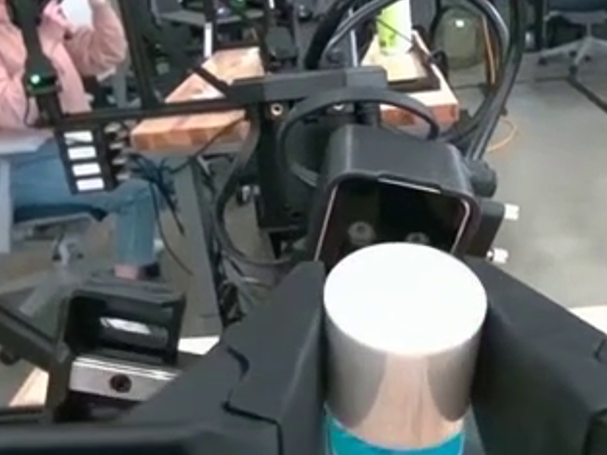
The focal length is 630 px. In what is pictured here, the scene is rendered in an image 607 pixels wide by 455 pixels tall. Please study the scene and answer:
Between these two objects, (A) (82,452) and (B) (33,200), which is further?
(B) (33,200)

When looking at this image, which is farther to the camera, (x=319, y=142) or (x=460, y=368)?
(x=319, y=142)

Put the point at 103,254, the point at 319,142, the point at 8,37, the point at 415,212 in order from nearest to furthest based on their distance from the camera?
the point at 415,212, the point at 319,142, the point at 8,37, the point at 103,254

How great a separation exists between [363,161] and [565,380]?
0.146 meters

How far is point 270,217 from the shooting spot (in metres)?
0.281

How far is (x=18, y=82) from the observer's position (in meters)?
1.766

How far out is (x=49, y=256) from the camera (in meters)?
2.663

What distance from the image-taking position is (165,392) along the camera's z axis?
6.8cm

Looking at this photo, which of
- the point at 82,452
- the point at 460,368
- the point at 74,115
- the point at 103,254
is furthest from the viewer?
the point at 103,254

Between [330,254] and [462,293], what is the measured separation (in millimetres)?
126

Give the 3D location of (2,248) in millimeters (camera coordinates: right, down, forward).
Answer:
(-934, 63, 2034)

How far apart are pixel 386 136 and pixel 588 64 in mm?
4991

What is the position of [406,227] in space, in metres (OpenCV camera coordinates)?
(0.034, 0.000, 0.209)

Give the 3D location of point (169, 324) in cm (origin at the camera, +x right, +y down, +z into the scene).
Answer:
(-4.3, 3.1, 21.1)

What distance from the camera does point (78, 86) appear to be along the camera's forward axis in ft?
5.543

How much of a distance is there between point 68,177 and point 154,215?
0.305 meters

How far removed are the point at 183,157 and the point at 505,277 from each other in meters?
1.512

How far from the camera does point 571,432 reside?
6.3cm

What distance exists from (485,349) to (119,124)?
1.625 m

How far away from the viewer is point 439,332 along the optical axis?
84mm

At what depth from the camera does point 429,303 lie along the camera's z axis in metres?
0.088

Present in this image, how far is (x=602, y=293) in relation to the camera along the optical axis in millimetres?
2098

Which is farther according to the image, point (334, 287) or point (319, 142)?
point (319, 142)
